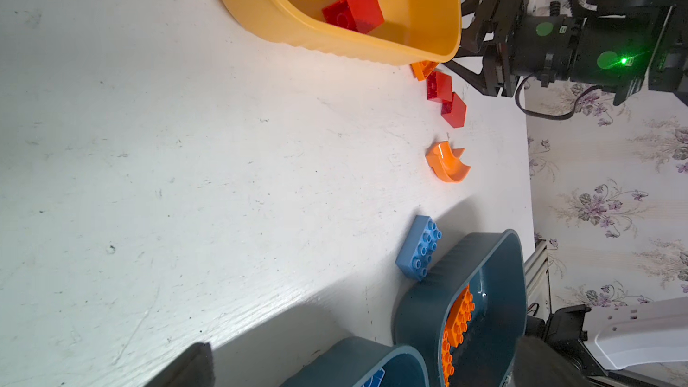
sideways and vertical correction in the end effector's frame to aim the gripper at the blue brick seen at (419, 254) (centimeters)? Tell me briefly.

Go 6.1cm to the right and 13.9cm down.

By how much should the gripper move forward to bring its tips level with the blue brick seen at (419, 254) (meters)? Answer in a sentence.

For the fingertips to be even with the blue brick seen at (419, 254), the arm must advance 0.216m.

